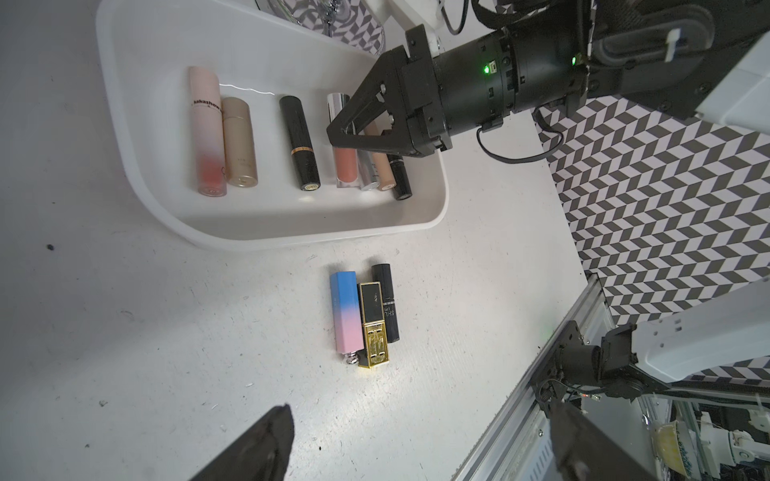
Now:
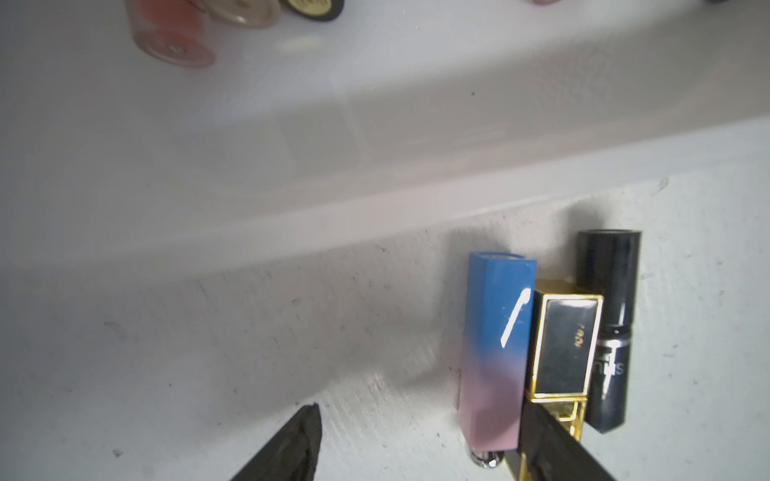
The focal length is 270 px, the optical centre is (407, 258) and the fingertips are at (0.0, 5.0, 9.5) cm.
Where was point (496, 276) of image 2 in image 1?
[341, 277]
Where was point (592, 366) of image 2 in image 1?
[383, 310]
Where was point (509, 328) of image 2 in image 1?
[350, 298]
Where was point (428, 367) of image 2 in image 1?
[313, 328]
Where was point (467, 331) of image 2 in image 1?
[333, 305]
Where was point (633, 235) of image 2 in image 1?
[387, 265]
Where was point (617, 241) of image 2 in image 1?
[383, 267]
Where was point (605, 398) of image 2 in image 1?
[390, 324]
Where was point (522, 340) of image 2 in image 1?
[355, 301]
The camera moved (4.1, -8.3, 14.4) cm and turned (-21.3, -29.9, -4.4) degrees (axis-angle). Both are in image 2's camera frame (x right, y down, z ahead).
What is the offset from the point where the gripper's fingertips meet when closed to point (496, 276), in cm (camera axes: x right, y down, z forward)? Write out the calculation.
Same point in image 1: (341, 277)
Lens distortion: small
With the camera's turn undone = (341, 277) rotated by (21.3, 29.9, 4.4) degrees = (490, 172)
Shift in y = 172 - 276 = -104 px
Pixels from centre = 172 - 258 = -86 px
Depth = (focal length × move down - pixels from centre × move ahead) / shift = (270 × (-8.3) - (-86) × 14.4) / (-104) = (-2241 - (-1238.4)) / (-104) = -1002.6 / (-104) = 9.6 cm
Right of the camera = (x - centre x) × depth / focal length = (496 - 407) × 9.6 / 270 = 3.2 cm
Down from the camera = (y - centre y) × depth / focal length = (276 - 258) × 9.6 / 270 = 0.6 cm
From the fingertips = (right, down, depth) - fingertips = (3.2, 0.6, 9.6) - (0.0, 5.0, 9.5) = (3.2, -4.4, 0.1) cm
Between the fingers? no
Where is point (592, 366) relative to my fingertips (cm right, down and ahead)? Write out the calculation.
Same point in image 1: (383, 310)
Lens distortion: small
With the camera's turn undone = (383, 310) rotated by (21.3, 29.9, 4.4) degrees = (533, 210)
Shift in y = 210 - 366 = -156 px
Pixels from centre = 210 - 258 = -48 px
Depth = (focal length × move down - pixels from centre × move ahead) / shift = (270 × (-8.3) - (-48) × 14.4) / (-156) = (-2241 - (-691.2)) / (-156) = -1549.8 / (-156) = 9.9 cm
Right of the camera ≈ 6.7 cm
Down from the camera ≈ 3.7 cm
From the fingertips = (right, down, depth) - fingertips = (6.7, 3.7, 9.9) - (0.0, 5.0, 9.5) = (6.7, -1.3, 0.4) cm
Between the fingers? no
